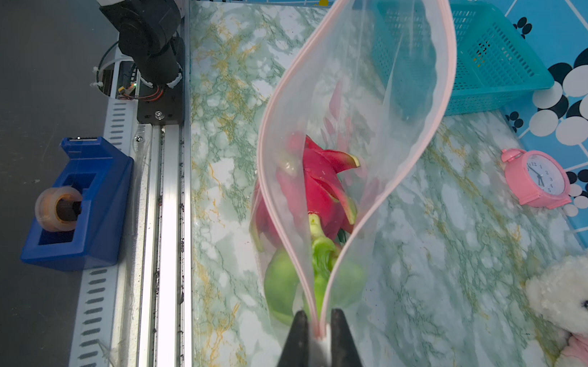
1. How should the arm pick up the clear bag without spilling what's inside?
Pinch the plastic firmly, lift slowly and keep it upright so the contents stay in.
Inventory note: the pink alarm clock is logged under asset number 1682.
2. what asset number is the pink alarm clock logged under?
1682
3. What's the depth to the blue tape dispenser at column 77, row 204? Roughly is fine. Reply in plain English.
About 31cm from the camera.
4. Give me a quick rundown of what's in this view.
The gripper is over a marble-patterned surface, at a translucent bag holding a pink dragon fruit and something green. A teal plastic basket, a pink alarm clock and a fluffy white item are on the right. On the left there's a metal rail with a black device mounted on it, plus a blue tape dispenser.
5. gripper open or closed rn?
Mostly closed, pinching the bag's edge
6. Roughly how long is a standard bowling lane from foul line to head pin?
It's 60 feet, or about 18.3 meters.
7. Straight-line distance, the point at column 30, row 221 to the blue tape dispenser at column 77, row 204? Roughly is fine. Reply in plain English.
It comes to 10cm.
